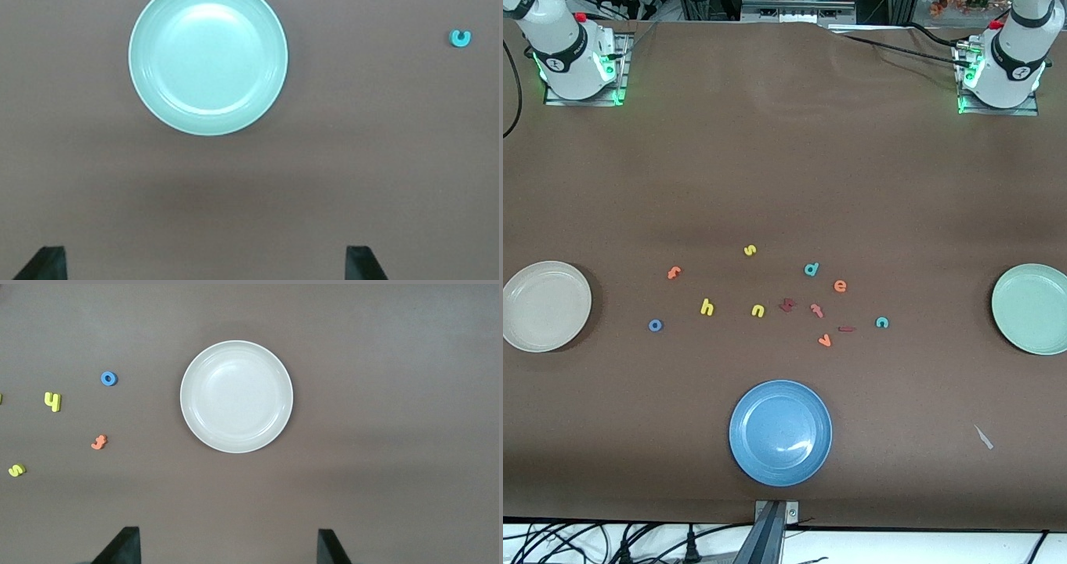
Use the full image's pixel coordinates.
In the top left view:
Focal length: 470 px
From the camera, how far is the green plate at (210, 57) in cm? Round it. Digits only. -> 61
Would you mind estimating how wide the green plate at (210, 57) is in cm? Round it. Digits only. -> 20
